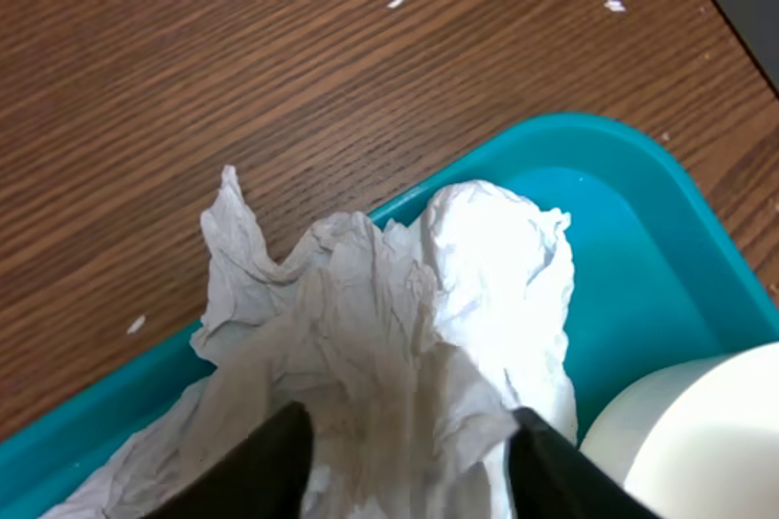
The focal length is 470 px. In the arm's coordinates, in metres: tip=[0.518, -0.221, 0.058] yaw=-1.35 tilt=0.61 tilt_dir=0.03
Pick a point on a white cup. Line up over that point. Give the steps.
White cup: at (735, 431)
Where the gripper would land: (400, 418)
Gap right in the image: about 0.085 m
Gap up in the image: about -0.006 m
Image right, in the arm's axes = (cos(yaw), sin(yaw)) = (cos(-1.35), sin(-1.35)) = (0.219, -0.976)
Image up, in the arm's axes = (-sin(yaw), cos(yaw)) = (0.976, 0.219)
Move = gap right * image right + gap up * image up = 0.085 * (0.219, -0.976) + (-0.006) * (0.976, 0.219) = (0.013, -0.084) m
Goal = tip + move = (0.518, -0.221) + (0.013, -0.084) = (0.531, -0.305) m
Length of the move = sqrt(0.013^2 + (-0.084)^2) = 0.085 m
Lined up to begin with (within 0.02 m)? 0.085 >= 0.02, so no
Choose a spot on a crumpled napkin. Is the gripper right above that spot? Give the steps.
Crumpled napkin: at (410, 317)
Where the gripper would land: (400, 418)
Gap right in the image: about 0.003 m
Gap up in the image: about 0.022 m
Image right, in the arm's axes = (cos(yaw), sin(yaw)) = (cos(-1.35), sin(-1.35)) = (0.219, -0.976)
Image up, in the arm's axes = (-sin(yaw), cos(yaw)) = (0.976, 0.219)
Move = gap right * image right + gap up * image up = 0.003 * (0.219, -0.976) + 0.022 * (0.976, 0.219) = (0.022, 0.002) m
Goal = tip + move = (0.518, -0.221) + (0.022, 0.002) = (0.540, -0.219) m
Length of the move = sqrt(0.022^2 + 0.002^2) = 0.022 m
Lined up (within 0.02 m)? 0.022 >= 0.02, so no
